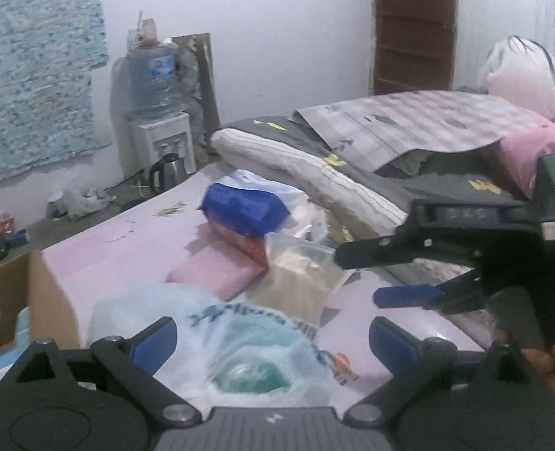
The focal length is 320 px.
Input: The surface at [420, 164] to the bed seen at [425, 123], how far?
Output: I get 7 inches.
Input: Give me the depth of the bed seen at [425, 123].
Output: Approximately 26 inches.
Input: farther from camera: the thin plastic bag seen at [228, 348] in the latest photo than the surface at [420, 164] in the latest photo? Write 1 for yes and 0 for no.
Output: 0
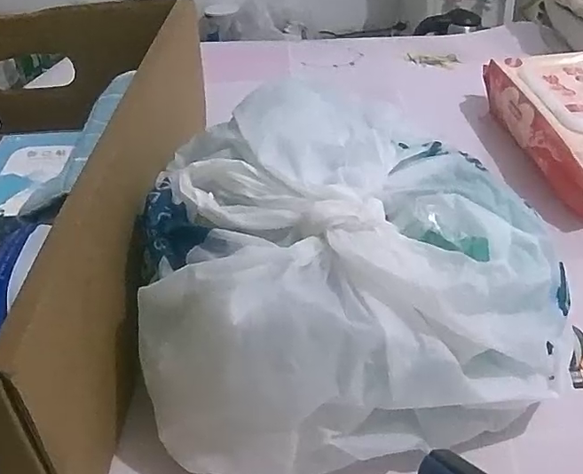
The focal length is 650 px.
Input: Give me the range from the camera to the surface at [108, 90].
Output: The surface at [108, 90] sits about 18 inches away.
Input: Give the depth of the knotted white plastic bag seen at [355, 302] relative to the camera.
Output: Around 10 inches.
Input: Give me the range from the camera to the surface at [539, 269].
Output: Its depth is about 11 inches.
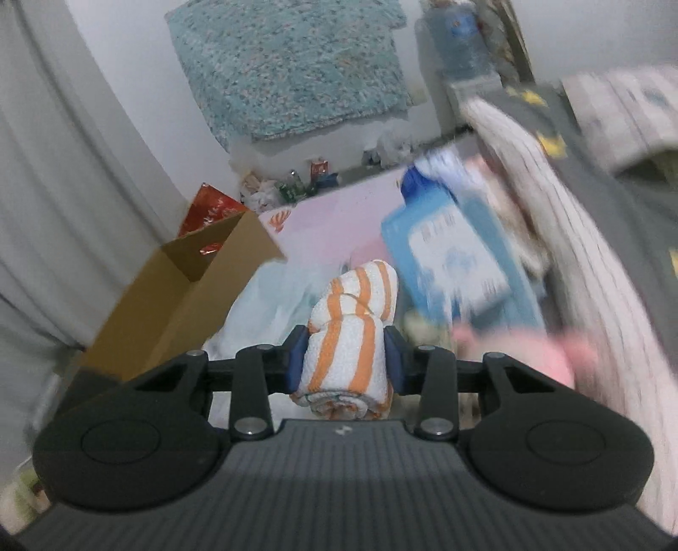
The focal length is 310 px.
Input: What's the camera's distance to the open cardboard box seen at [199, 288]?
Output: That's 15 inches.
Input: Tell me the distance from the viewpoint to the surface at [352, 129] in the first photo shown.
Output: About 24 inches from the camera.
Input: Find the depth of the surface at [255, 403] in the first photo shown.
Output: Looks like 7 inches.
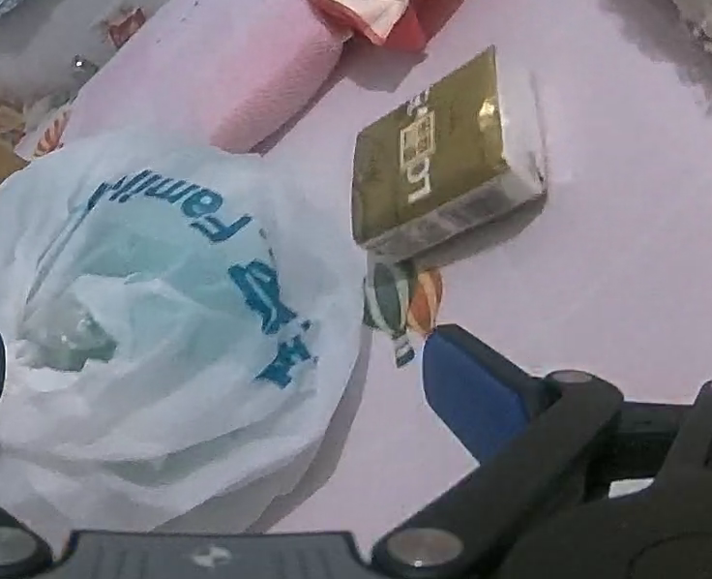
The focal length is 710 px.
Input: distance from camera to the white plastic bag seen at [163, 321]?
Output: Roughly 9 inches.
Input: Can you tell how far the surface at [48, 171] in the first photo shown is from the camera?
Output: About 54 inches from the camera.
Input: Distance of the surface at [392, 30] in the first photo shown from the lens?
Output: The camera is 84 inches from the surface at [392, 30] in the first photo shown.
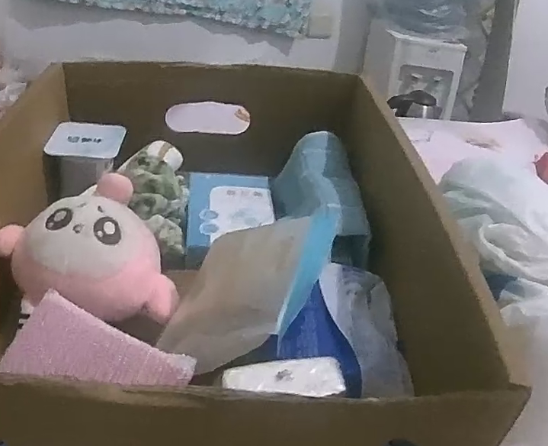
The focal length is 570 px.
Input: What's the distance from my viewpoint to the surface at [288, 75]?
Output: The surface at [288, 75] sits about 20 inches away.
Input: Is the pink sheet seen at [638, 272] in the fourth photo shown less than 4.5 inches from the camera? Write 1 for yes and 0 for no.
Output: 0
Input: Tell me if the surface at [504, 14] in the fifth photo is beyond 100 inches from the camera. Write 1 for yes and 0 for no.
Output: 0
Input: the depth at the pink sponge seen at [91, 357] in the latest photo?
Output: Maybe 11 inches.
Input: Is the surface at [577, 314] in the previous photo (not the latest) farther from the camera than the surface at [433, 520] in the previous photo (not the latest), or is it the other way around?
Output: The surface at [577, 314] in the previous photo (not the latest) lies farther out.
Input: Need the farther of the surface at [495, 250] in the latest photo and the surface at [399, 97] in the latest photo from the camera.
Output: The surface at [399, 97] in the latest photo.
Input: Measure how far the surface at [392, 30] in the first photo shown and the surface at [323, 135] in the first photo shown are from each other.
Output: The distance is about 88 inches.
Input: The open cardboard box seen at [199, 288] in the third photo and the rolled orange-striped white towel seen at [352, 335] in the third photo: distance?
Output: Estimated: 13 inches.
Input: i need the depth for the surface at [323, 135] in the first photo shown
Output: The depth is 25 inches.
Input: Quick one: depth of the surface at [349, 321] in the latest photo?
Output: 13 inches, roughly.
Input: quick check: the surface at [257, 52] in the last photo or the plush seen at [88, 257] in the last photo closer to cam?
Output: Pretty sure it's the plush seen at [88, 257] in the last photo.
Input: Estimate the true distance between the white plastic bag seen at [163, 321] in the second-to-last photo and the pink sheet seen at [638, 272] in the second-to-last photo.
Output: Around 6 inches, point to point.
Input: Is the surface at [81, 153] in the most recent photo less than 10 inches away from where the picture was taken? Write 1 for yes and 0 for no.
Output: 0
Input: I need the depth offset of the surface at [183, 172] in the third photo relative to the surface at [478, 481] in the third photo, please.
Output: Estimated 65 inches.
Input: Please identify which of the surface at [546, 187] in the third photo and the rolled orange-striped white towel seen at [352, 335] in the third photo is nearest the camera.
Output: The rolled orange-striped white towel seen at [352, 335] in the third photo is closest.
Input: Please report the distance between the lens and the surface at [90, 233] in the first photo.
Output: That's 21 inches.
